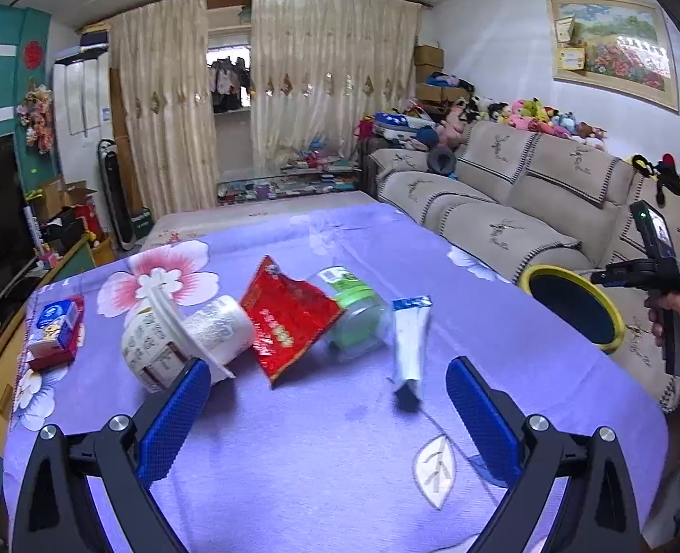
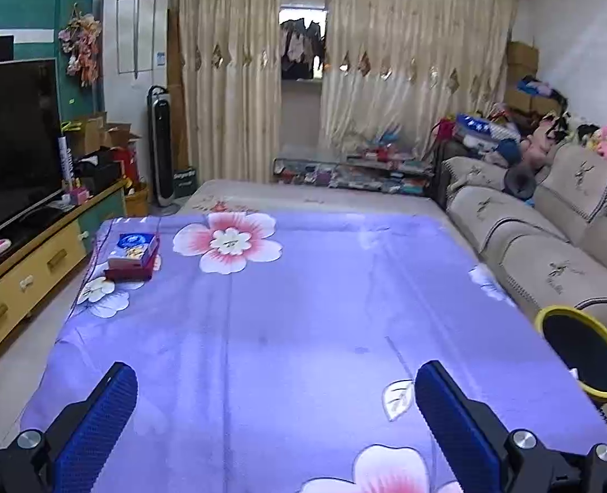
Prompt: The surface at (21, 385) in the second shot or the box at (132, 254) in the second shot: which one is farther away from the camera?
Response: surface at (21, 385) in the second shot

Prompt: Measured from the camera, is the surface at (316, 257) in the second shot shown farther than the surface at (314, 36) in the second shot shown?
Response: No

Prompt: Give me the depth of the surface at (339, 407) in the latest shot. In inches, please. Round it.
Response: 11

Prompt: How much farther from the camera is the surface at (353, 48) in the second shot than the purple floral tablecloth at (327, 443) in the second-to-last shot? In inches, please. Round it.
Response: 92

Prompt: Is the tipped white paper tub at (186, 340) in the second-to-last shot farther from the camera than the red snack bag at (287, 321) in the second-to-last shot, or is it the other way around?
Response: red snack bag

